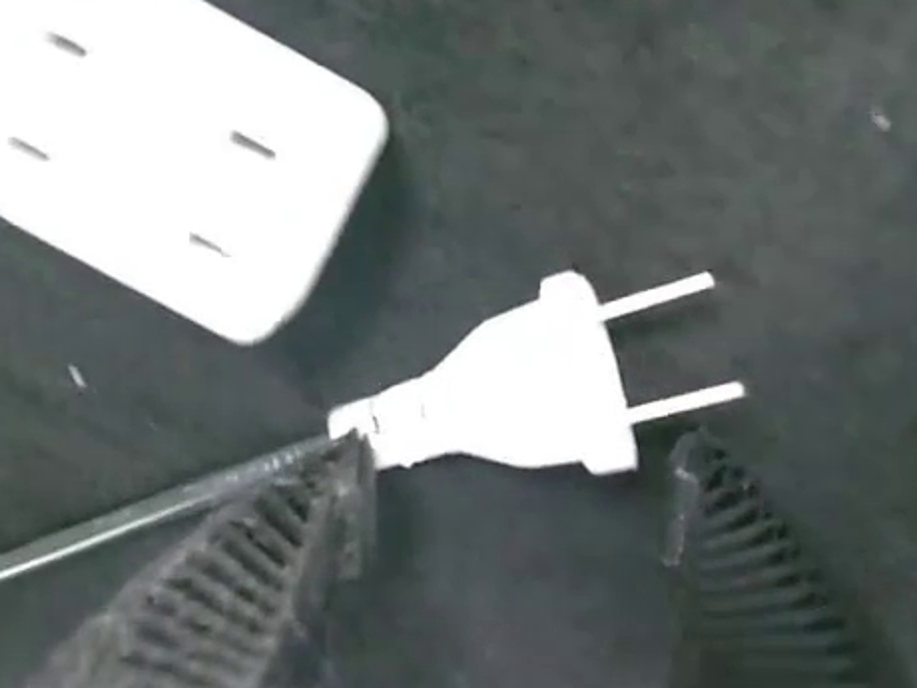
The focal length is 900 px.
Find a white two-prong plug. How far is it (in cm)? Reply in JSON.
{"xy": [505, 391], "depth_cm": 11.4}
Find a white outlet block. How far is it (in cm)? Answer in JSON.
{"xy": [126, 114], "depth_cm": 10.6}
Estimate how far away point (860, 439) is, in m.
0.11
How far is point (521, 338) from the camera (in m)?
0.11
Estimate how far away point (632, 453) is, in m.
0.11
